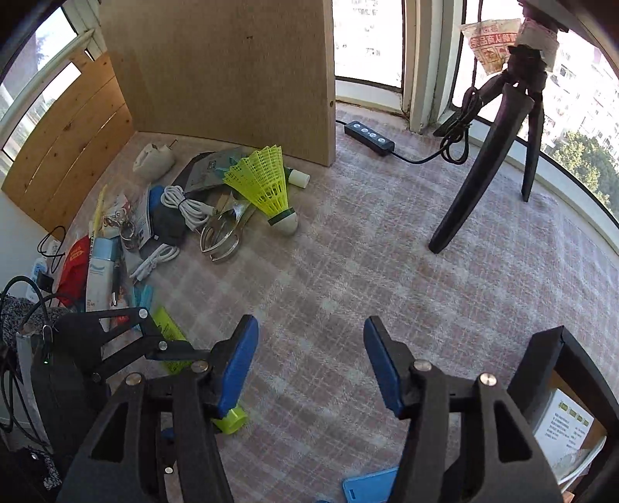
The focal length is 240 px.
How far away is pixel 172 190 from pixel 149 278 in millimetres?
109

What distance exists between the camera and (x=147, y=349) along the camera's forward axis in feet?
0.441

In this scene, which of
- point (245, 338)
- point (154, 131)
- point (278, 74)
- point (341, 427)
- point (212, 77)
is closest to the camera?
point (245, 338)

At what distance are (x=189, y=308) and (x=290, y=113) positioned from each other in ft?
0.733

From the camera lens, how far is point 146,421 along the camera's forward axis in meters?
0.049

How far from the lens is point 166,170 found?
0.303 metres

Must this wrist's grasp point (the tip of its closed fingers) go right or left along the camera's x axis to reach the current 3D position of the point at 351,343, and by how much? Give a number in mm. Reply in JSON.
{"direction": "right", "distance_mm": 31}

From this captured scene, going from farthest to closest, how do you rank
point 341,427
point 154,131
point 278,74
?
1. point 154,131
2. point 278,74
3. point 341,427

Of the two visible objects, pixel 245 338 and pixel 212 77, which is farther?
pixel 212 77

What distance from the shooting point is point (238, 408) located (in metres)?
0.163

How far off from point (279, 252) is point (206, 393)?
6.40 inches

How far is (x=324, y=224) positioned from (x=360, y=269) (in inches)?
2.17

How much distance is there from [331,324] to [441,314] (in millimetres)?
93

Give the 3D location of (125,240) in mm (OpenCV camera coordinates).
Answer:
(-218, -21, 221)

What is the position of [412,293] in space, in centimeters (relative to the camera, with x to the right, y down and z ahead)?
(8.5, 2.9, 18.4)

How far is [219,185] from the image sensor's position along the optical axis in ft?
0.800

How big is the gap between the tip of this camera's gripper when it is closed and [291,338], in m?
0.068

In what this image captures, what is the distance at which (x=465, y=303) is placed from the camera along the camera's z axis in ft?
0.561

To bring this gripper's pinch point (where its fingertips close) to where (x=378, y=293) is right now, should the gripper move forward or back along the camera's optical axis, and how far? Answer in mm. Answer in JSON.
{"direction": "forward", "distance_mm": 61}

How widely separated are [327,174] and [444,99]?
18.5 cm

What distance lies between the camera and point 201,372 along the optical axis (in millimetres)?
71

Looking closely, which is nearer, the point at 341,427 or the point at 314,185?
the point at 341,427

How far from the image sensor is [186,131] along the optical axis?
330 millimetres

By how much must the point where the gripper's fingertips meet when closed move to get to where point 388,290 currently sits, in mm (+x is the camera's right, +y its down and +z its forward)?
(64, -10, 60)

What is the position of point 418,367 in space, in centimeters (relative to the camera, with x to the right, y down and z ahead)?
(3.9, 3.9, 7.3)

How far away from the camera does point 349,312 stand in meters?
0.187

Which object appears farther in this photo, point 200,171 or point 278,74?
point 200,171
